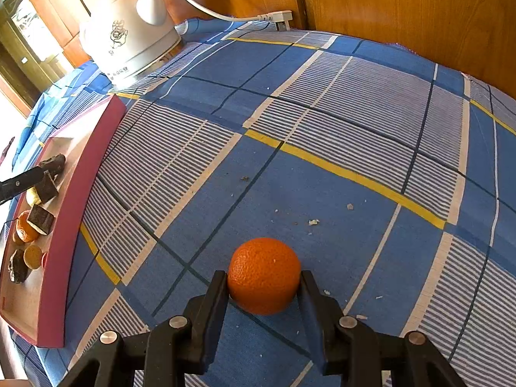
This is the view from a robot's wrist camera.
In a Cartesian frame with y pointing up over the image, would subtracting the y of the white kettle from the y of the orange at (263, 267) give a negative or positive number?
negative
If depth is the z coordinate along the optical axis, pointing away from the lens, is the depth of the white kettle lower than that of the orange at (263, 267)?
no
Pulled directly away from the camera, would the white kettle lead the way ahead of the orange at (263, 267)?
yes
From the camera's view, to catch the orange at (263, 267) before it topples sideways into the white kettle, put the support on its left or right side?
left
